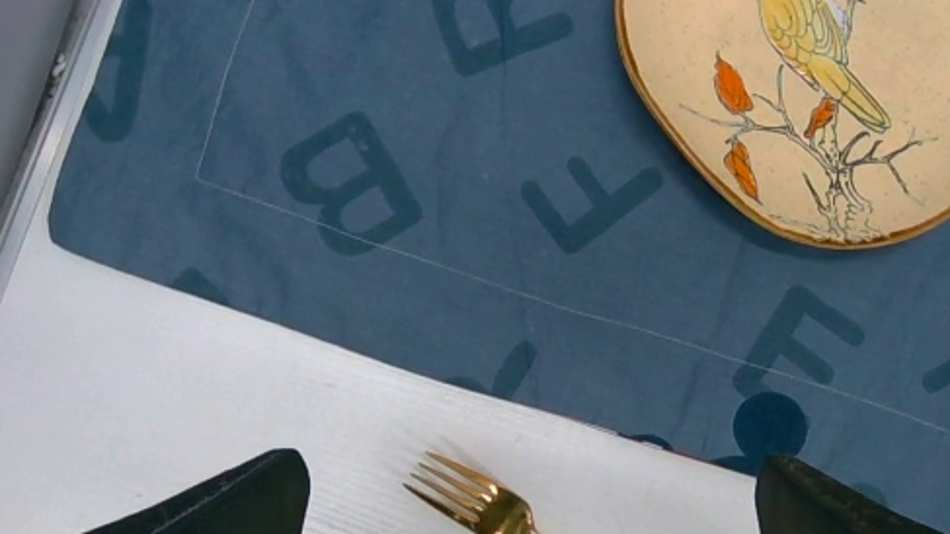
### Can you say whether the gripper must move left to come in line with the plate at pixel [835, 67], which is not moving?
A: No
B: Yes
A

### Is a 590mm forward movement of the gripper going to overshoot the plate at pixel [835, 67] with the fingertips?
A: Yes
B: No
A

